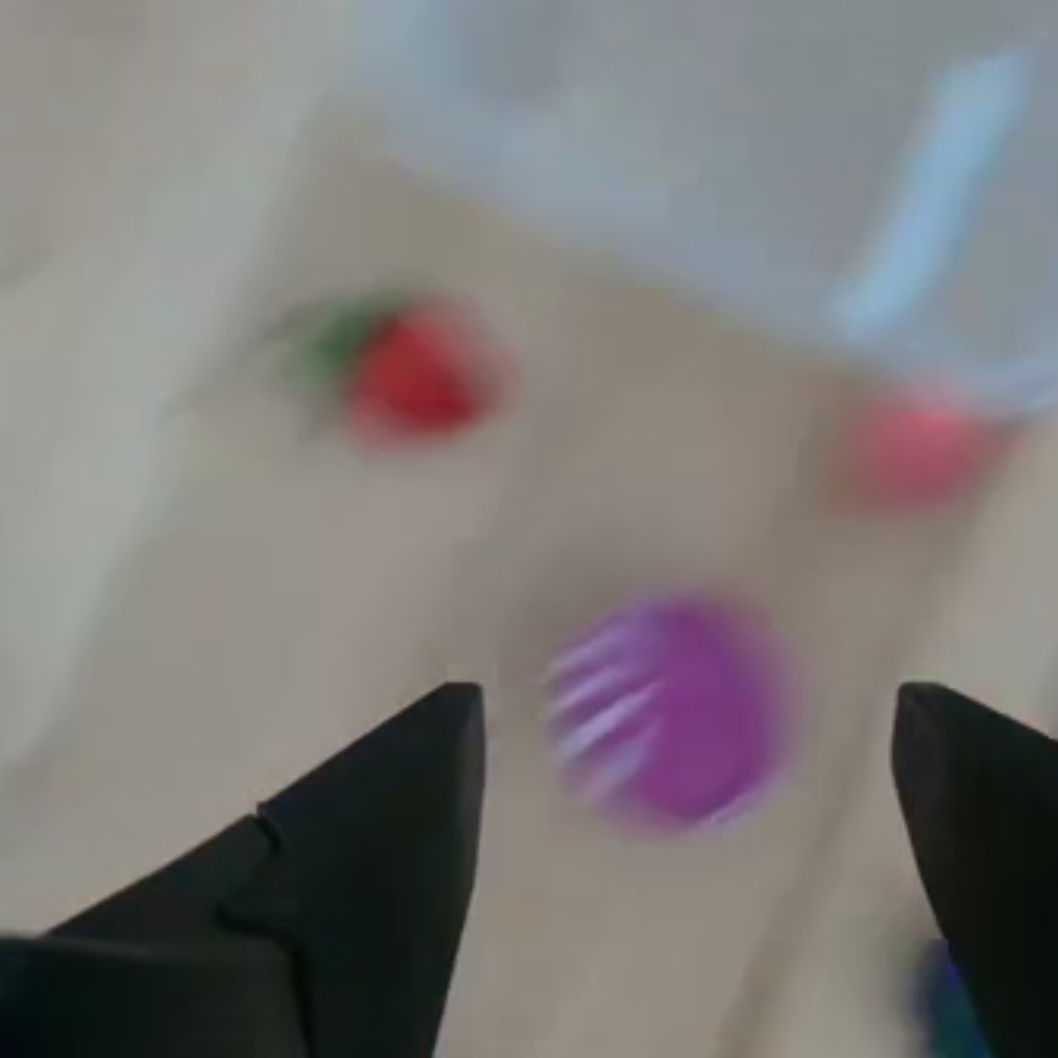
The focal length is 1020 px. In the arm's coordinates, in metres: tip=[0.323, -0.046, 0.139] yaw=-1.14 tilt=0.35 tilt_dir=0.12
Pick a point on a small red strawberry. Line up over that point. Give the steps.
Small red strawberry: pixel (399, 358)
Where the gripper would land: (585, 626)
Gap right in the image ~ -0.046 m
Gap up in the image ~ 0.066 m
Image right, in the arm's axes = (cos(yaw), sin(yaw)) = (cos(-1.14), sin(-1.14)) = (0.418, -0.909)
Image up, in the arm's axes = (-sin(yaw), cos(yaw)) = (0.909, 0.418)
Move = gap right * image right + gap up * image up = -0.046 * (0.418, -0.909) + 0.066 * (0.909, 0.418) = (0.041, 0.069) m
New position = tip + move = (0.323, -0.046) + (0.041, 0.069) = (0.364, 0.023) m
Distance to move = sqrt(0.041**2 + 0.069**2) = 0.080 m
Lined up already (within 0.02 m)? 0.080 >= 0.02, so no
